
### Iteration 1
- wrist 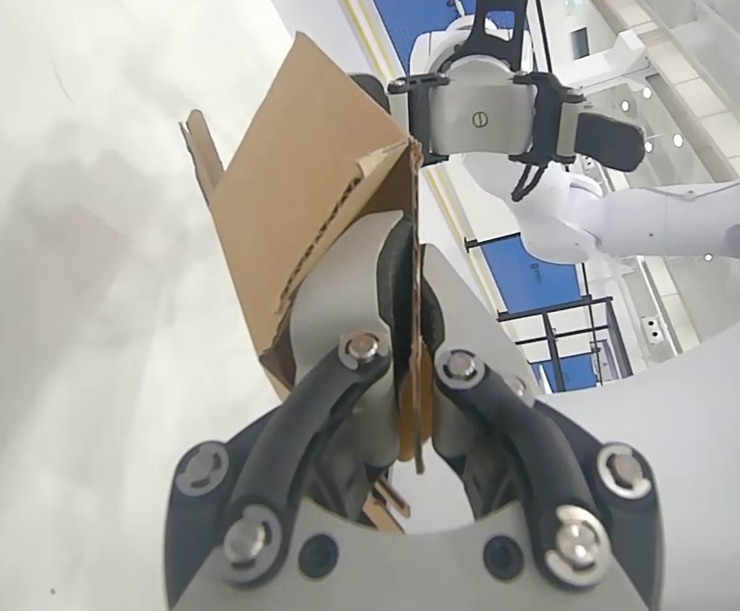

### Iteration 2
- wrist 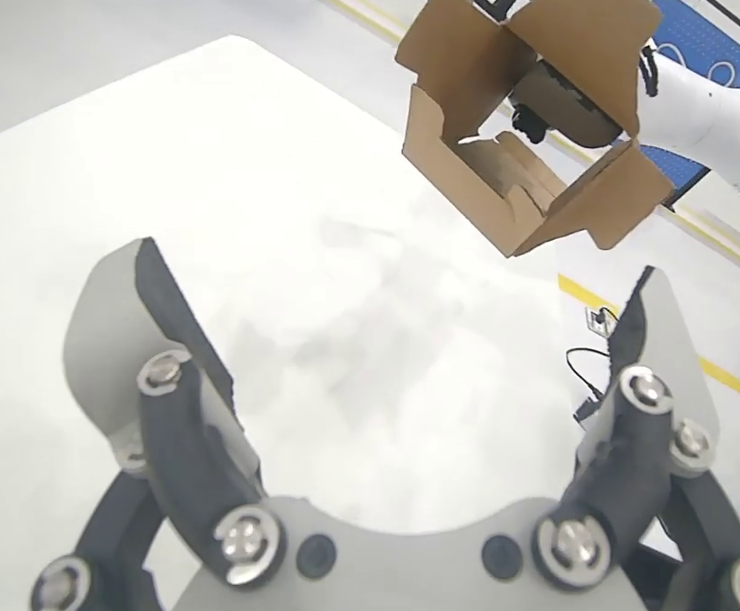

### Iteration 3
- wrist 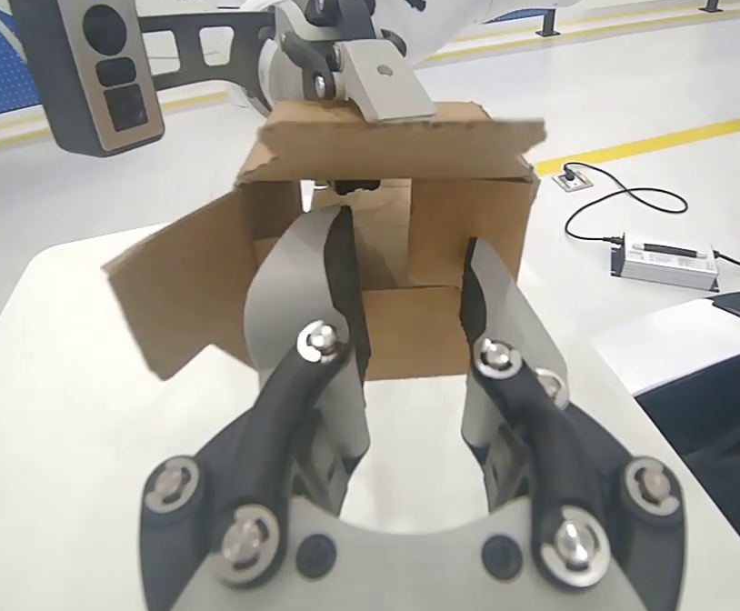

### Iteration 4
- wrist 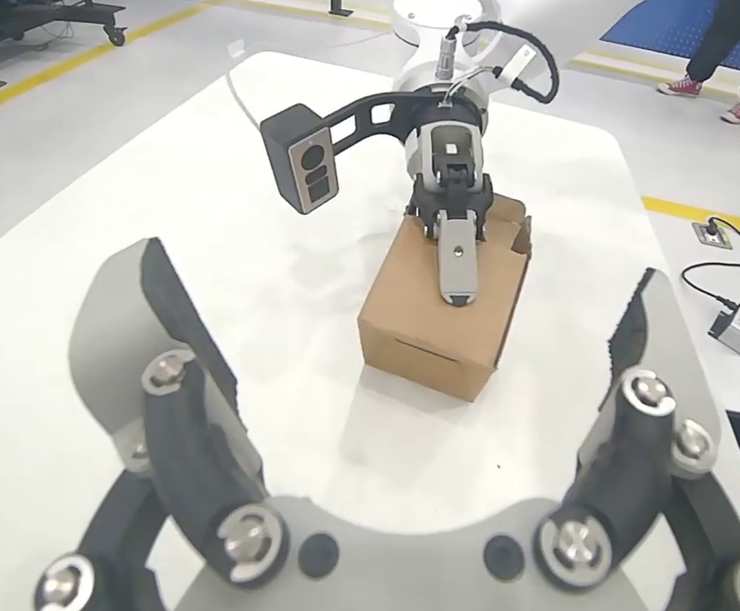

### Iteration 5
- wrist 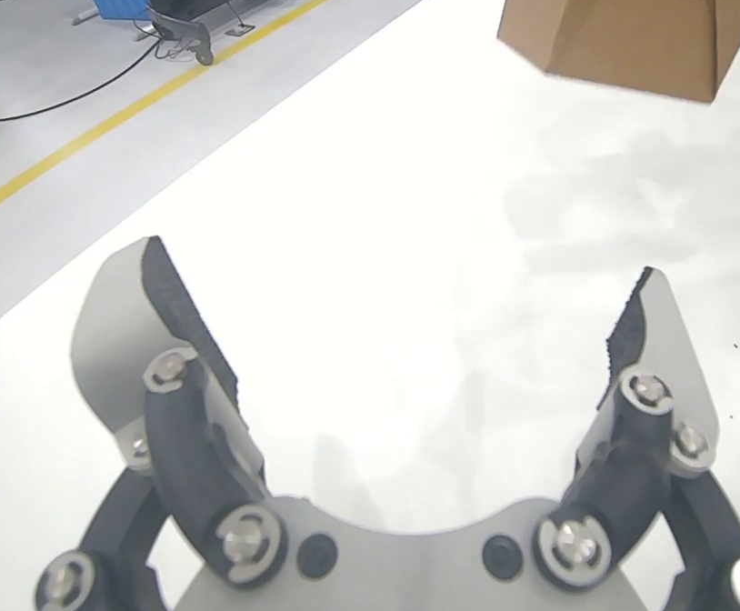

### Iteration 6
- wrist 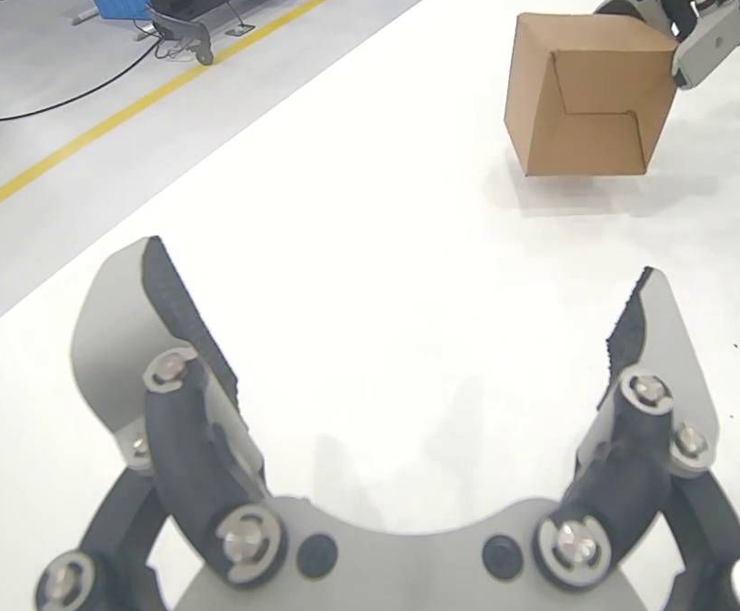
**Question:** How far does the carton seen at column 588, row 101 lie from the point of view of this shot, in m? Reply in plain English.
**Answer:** The estimated depth of the carton seen at column 588, row 101 from the camera is 0.232 metres.

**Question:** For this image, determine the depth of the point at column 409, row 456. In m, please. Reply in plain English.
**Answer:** As far as I can tell, the point at column 409, row 456 is 0.223 metres from the camera.

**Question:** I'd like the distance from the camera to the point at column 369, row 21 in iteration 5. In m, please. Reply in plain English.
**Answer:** Along the camera's viewing axis, the point at column 369, row 21 in iteration 5 is 1.977 metres out.

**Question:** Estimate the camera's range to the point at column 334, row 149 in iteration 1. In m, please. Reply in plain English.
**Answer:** From where the picture was taken, the point at column 334, row 149 in iteration 1 is about 0.127 metres away.

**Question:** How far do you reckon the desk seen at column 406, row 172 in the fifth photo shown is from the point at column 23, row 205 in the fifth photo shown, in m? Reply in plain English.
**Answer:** Between the desk seen at column 406, row 172 in the fifth photo shown and the point at column 23, row 205 in the fifth photo shown, the distance is 1.556 metres.

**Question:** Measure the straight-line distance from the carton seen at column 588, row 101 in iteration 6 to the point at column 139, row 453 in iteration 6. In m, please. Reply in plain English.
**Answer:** Going straight from the carton seen at column 588, row 101 in iteration 6 to the point at column 139, row 453 in iteration 6 covers 0.268 metres.

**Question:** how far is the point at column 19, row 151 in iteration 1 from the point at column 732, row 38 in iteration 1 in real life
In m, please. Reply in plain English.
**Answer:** Going straight from the point at column 732, row 38 in iteration 1 to the point at column 19, row 151 in iteration 1 covers 6.108 metres.

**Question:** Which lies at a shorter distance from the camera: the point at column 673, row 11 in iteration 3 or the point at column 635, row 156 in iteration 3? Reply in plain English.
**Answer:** Of the point at column 673, row 11 in iteration 3 and the point at column 635, row 156 in iteration 3, the camera is closer to the point at column 635, row 156 in iteration 3.

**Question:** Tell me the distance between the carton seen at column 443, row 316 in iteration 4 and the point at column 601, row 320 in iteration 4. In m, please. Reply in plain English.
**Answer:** Taking depth into account, the carton seen at column 443, row 316 in iteration 4 and the point at column 601, row 320 in iteration 4 are 0.199 metres apart.

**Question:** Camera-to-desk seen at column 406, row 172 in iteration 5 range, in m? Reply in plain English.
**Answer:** In camera coordinates, the desk seen at column 406, row 172 in iteration 5 has a depth of 0.345 metres.

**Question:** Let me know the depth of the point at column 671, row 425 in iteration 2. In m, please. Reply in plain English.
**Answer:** The z-distance from the camera to the point at column 671, row 425 in iteration 2 is 0.076 metres.

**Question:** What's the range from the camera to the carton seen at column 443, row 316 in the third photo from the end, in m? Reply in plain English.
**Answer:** The depth of the carton seen at column 443, row 316 in the third photo from the end is 0.252 metres.

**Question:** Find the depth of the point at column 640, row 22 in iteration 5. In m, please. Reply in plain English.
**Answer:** The picture puts the point at column 640, row 22 in iteration 5 at a depth of 0.146 metres.

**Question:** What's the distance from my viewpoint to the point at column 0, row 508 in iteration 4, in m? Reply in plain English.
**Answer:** As far as I can tell, the point at column 0, row 508 in iteration 4 is 0.245 metres from the camera.

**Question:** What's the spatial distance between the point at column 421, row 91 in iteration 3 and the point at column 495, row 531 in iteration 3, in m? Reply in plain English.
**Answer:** Straight-line distance, the point at column 421, row 91 in iteration 3 to the point at column 495, row 531 in iteration 3: 0.127 metres.

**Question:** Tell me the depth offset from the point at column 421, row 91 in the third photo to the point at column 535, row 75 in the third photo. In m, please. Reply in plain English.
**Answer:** How much farther the point at column 535, row 75 in the third photo is than the point at column 421, row 91 in the third photo from the camera: 2.229 metres.

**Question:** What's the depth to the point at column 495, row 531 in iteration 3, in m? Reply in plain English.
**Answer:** As far as I can tell, the point at column 495, row 531 in iteration 3 is 0.064 metres from the camera.

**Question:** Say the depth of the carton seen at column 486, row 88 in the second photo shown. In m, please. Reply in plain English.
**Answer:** The carton seen at column 486, row 88 in the second photo shown lies at roughly 0.219 metres from the camera.

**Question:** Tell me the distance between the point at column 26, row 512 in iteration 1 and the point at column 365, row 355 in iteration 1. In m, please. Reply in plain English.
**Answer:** The real-world distance between the point at column 26, row 512 in iteration 1 and the point at column 365, row 355 in iteration 1 is approximately 0.218 metres.

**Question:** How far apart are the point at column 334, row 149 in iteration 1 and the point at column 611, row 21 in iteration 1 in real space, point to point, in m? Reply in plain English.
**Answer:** Measured in 3D, the distance from the point at column 334, row 149 in iteration 1 to the point at column 611, row 21 in iteration 1 is 6.476 metres.

